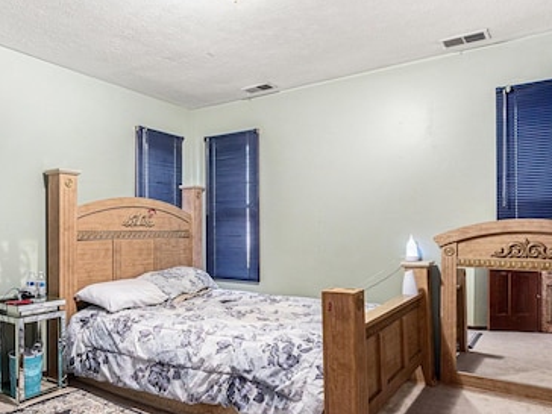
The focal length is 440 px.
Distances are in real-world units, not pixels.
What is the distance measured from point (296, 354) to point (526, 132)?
2427 millimetres

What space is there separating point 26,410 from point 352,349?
7.08ft

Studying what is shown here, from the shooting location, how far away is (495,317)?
11.8ft

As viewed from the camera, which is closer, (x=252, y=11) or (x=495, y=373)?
(x=252, y=11)

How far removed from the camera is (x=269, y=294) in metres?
4.26

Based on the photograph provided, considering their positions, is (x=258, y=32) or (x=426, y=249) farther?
(x=426, y=249)

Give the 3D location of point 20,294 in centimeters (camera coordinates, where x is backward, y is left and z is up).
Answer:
(-302, 190, -65)

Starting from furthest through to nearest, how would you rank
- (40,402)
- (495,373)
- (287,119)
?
(287,119), (495,373), (40,402)

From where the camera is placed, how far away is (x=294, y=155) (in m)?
4.34

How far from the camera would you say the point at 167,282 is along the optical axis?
367cm

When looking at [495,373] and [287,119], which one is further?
[287,119]

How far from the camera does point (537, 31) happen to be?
339 cm

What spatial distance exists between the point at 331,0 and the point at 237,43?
806 millimetres

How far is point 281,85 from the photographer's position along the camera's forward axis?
4286 mm

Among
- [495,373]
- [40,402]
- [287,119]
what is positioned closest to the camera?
[40,402]

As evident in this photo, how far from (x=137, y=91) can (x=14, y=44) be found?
1.29m

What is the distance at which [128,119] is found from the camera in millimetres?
4120

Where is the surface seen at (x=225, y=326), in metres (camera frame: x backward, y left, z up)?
(-2.70, 0.33, -0.75)

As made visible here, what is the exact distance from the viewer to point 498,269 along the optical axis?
11.1 feet

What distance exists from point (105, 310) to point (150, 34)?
2.01m

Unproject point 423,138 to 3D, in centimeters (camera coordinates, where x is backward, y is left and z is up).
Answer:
(-380, -117, 55)

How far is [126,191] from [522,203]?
10.7 feet

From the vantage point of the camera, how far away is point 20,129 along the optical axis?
316cm
